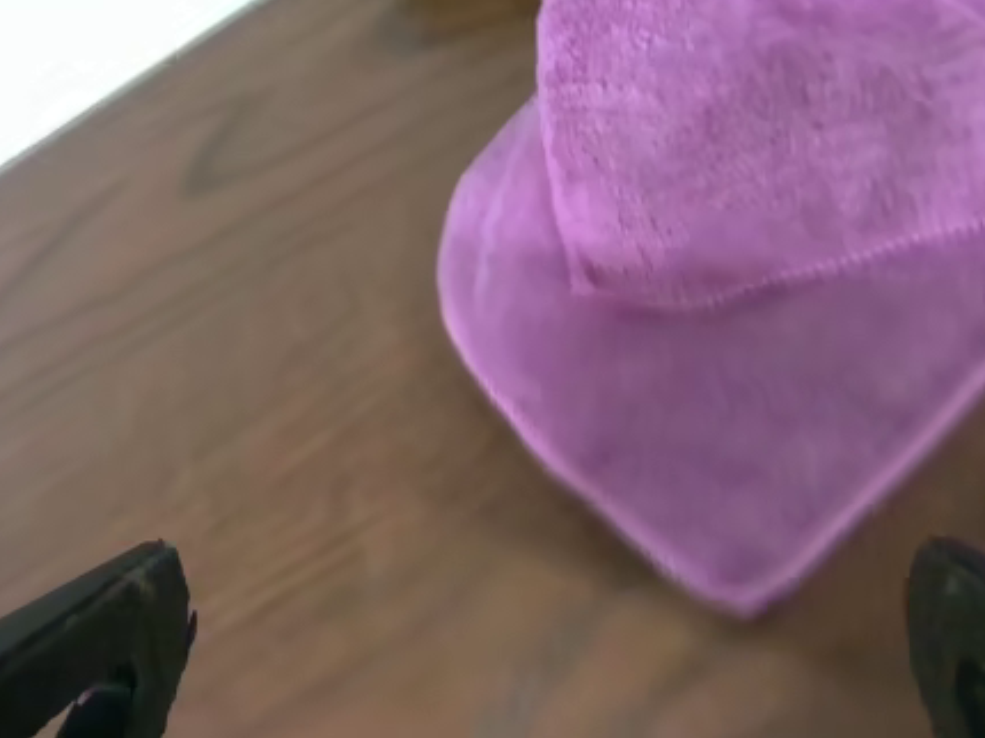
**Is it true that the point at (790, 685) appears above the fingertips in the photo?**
No.

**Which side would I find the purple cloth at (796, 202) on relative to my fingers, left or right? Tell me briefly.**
Should be right.

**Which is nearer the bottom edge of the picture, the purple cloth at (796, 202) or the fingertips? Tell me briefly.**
The fingertips are nearer the bottom of the picture than the purple cloth at (796, 202).

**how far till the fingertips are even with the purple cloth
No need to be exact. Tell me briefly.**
Something like 119 mm.

